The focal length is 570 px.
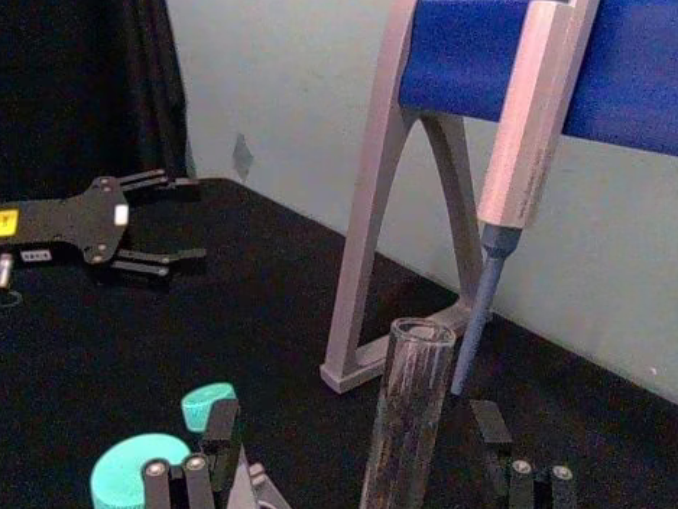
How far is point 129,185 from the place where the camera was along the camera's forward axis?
419mm

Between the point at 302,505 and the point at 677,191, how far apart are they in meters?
0.30

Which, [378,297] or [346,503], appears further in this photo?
[378,297]

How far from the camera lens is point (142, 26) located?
35.58 inches

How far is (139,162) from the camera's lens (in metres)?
0.99

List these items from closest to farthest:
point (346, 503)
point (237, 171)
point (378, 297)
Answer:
1. point (346, 503)
2. point (378, 297)
3. point (237, 171)

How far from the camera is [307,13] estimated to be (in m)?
0.62

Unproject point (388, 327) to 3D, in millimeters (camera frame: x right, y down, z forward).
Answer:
(42, 63, 496)

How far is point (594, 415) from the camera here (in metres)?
0.39

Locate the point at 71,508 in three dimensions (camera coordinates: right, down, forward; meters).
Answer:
(-0.156, 0.148, 0.331)

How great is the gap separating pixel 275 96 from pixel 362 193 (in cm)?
39.5

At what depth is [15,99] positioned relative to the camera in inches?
33.70

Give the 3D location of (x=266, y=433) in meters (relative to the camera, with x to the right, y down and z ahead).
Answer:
(-0.049, 0.120, 0.384)

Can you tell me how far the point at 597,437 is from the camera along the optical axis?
36.8cm

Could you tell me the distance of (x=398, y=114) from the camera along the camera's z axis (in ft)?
1.19

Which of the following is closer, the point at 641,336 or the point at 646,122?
the point at 646,122

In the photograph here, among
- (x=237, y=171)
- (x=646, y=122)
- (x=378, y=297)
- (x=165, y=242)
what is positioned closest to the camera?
(x=646, y=122)

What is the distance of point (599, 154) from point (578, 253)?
7.7 centimetres

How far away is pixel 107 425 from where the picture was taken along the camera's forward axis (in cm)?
39.4

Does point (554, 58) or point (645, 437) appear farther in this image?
point (645, 437)

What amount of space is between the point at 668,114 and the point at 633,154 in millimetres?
155

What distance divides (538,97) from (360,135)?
36.9 centimetres

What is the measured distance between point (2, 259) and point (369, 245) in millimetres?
239
